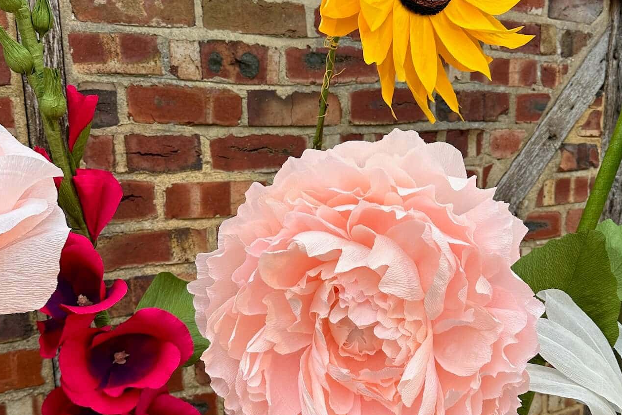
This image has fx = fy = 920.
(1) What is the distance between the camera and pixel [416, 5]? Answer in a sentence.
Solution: The camera is separated from pixel [416, 5] by 94.1 cm.
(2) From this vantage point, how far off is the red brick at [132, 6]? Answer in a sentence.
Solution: From where the picture was taken, the red brick at [132, 6] is about 158.3 cm away.
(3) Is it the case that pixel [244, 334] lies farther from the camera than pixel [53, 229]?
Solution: yes
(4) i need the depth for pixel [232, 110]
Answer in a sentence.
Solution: Pixel [232, 110] appears at a camera distance of 172.4 cm.
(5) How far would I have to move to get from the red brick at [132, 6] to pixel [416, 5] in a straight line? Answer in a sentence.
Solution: In the real scene, the red brick at [132, 6] and pixel [416, 5] are separated by 79.4 cm, point to point.
